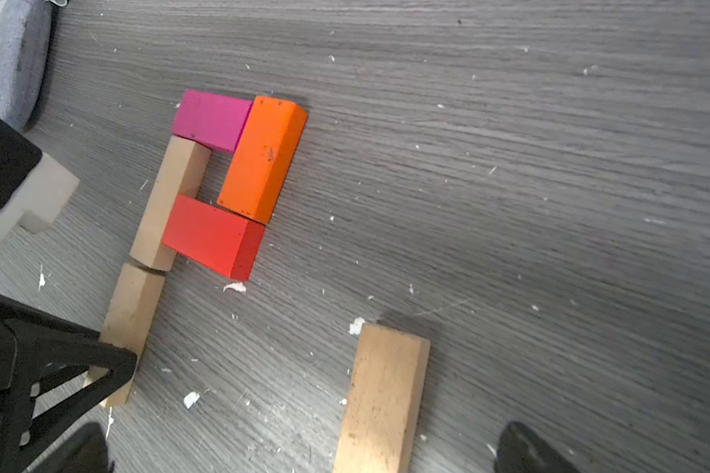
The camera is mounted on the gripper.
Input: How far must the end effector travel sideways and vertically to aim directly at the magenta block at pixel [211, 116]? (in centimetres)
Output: left 6 cm, up 3 cm
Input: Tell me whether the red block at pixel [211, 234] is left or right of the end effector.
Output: left
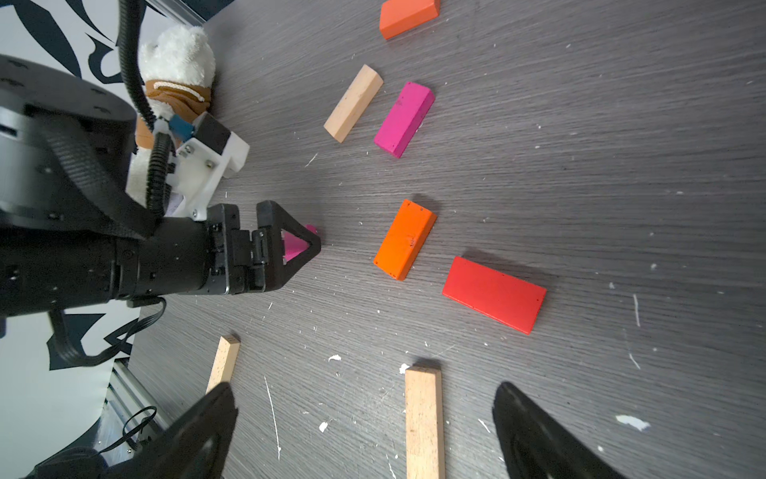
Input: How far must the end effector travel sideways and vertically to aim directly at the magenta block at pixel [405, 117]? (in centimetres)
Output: right 3 cm, up 7 cm
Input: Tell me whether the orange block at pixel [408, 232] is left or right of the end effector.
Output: right
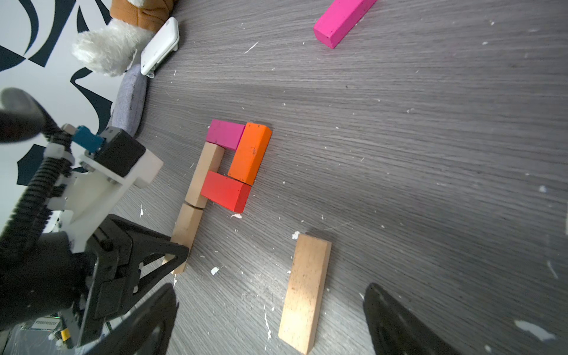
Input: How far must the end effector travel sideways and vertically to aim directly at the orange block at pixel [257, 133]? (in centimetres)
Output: left 2 cm, up 3 cm
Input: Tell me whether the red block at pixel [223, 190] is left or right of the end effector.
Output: left
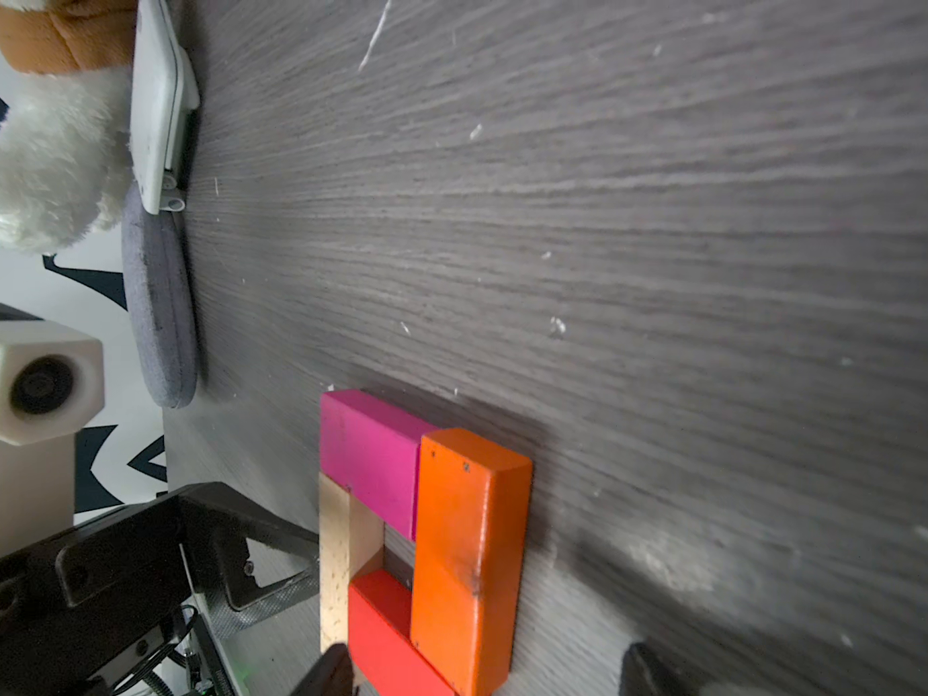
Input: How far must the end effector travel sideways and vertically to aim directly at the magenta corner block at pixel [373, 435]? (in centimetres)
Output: left 4 cm, up 2 cm
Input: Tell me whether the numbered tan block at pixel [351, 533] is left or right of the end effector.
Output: left
